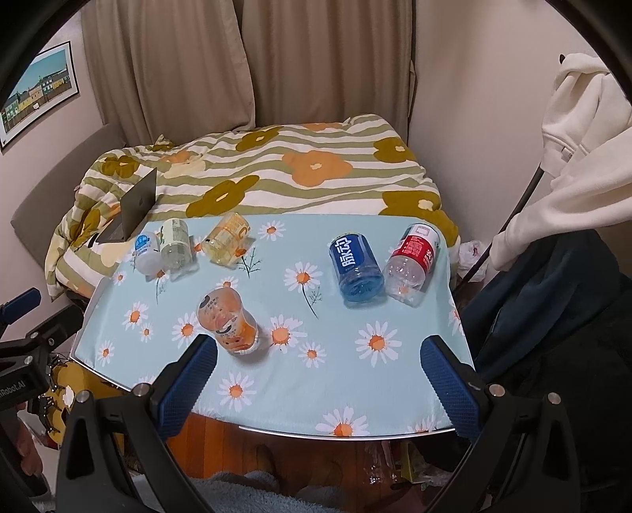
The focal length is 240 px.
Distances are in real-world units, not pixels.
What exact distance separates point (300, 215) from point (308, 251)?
0.10m

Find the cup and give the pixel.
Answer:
[228, 320]

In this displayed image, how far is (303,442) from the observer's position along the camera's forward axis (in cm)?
81.1

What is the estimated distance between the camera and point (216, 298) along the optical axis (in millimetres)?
277

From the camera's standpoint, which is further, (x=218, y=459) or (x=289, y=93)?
(x=289, y=93)

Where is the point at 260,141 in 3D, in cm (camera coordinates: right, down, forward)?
(-30.2, -69.2, 115.5)

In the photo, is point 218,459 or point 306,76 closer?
point 218,459

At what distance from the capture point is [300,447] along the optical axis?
2.607 ft

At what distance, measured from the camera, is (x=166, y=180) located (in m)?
0.98

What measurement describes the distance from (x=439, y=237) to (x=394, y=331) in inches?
7.07

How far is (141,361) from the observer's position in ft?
0.99

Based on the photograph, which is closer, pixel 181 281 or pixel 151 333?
pixel 151 333

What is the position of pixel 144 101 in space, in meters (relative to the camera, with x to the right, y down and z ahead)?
(-1.231, -1.198, 1.077)

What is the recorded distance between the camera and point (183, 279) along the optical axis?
404 millimetres

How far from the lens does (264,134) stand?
1.21m

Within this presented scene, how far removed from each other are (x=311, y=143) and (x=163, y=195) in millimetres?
769

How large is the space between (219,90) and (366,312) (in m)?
1.56

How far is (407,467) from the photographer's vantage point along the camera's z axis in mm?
652
